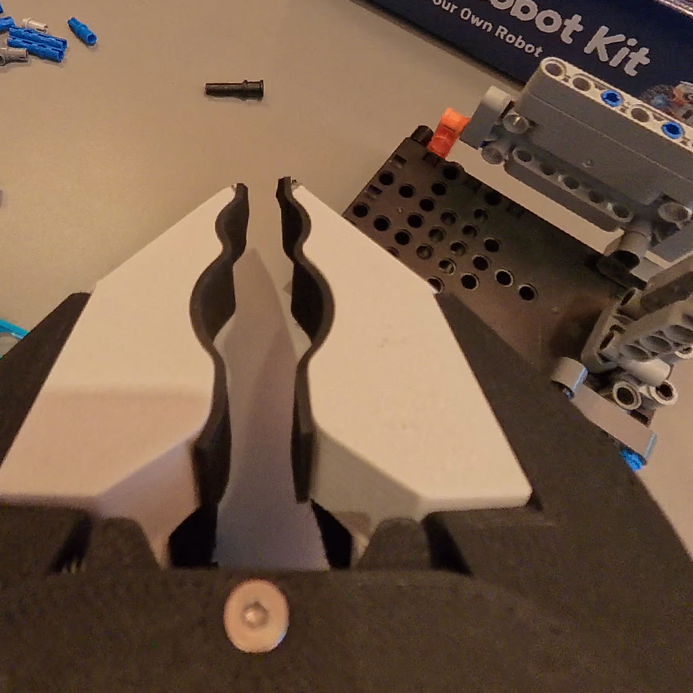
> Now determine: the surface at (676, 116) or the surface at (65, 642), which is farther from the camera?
Farther: the surface at (676, 116)
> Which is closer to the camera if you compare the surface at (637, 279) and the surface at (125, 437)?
the surface at (125, 437)
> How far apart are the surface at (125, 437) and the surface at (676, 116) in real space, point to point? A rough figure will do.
Roughly 9 in.
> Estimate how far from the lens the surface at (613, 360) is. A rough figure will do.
Maybe 6 in.
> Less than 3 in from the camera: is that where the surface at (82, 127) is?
No.
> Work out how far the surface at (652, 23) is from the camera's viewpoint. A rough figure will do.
7 in.
